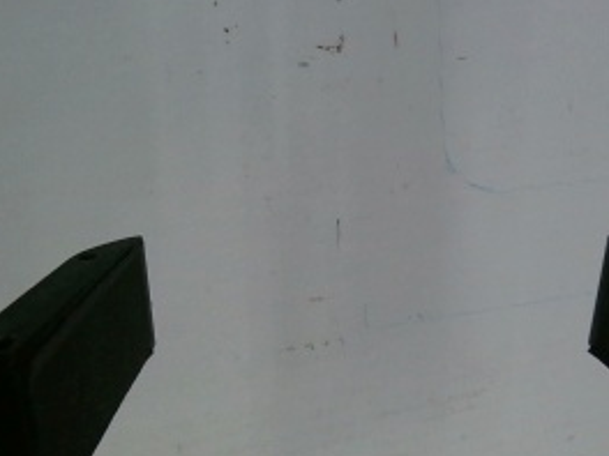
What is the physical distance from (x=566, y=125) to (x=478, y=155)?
5.9cm

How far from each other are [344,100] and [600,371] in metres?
0.25

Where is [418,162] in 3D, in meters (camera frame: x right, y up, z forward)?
(0.064, 0.037, 0.279)

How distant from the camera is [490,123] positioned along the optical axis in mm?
282

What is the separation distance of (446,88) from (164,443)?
252 millimetres

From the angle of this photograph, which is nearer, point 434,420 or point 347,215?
point 347,215

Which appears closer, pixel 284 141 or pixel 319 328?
pixel 284 141

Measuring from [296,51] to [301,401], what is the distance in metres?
0.19

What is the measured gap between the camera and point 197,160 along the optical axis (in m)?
0.26

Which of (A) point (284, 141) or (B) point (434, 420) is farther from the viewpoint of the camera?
(B) point (434, 420)

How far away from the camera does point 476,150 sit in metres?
0.28

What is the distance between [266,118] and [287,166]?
27 mm

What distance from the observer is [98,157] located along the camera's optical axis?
0.822ft

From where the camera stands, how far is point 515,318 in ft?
1.00

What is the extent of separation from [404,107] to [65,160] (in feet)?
0.58

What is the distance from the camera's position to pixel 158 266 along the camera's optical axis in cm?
26.4

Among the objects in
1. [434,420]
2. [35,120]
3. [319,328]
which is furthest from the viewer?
[434,420]

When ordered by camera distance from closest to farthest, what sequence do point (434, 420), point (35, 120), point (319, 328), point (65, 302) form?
1. point (65, 302)
2. point (35, 120)
3. point (319, 328)
4. point (434, 420)

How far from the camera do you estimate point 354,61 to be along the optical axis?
26.3cm

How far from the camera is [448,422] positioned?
1.017 feet

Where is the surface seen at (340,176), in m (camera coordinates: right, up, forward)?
(0.020, 0.028, 0.272)

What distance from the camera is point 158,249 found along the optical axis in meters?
0.26

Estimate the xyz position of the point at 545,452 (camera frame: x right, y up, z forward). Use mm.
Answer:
(161, -151, 327)
